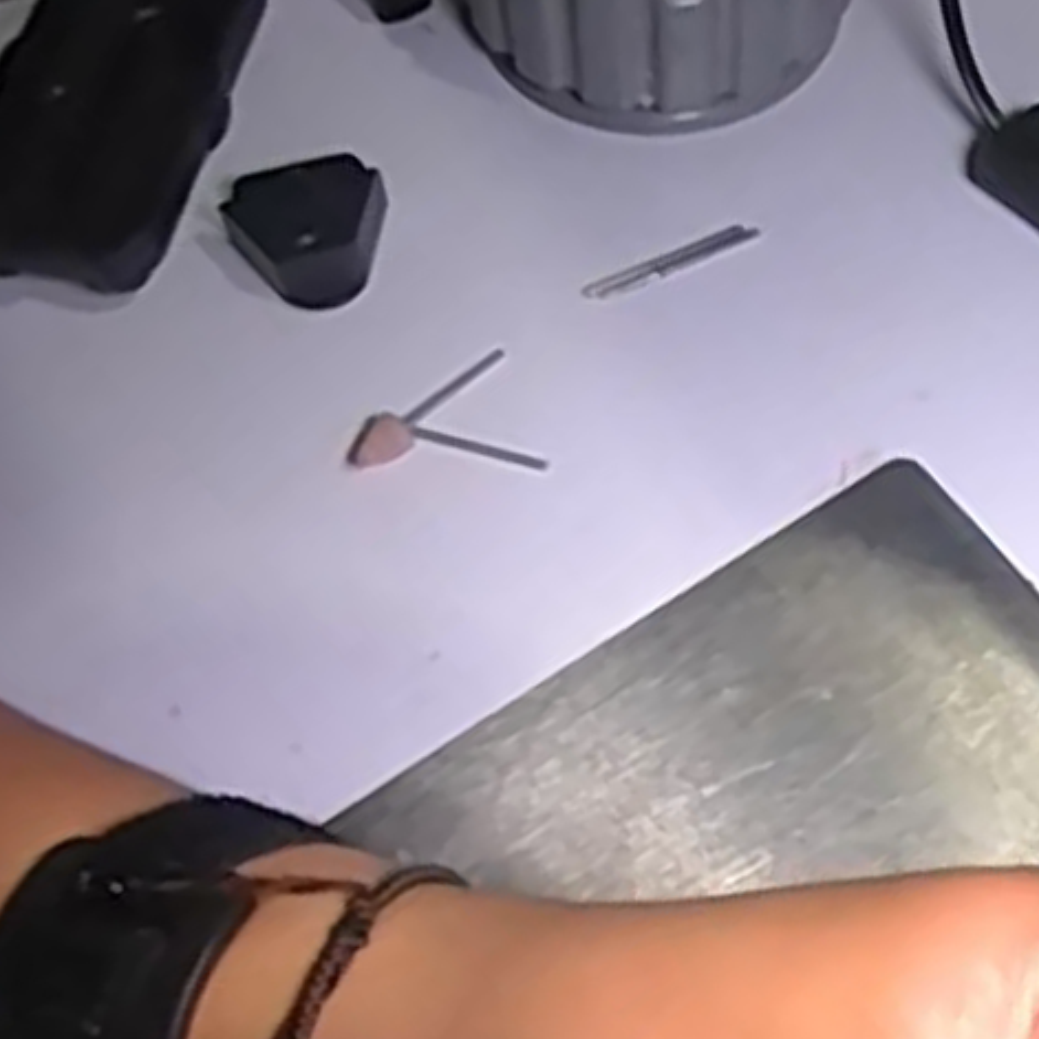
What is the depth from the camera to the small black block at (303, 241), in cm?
37.2
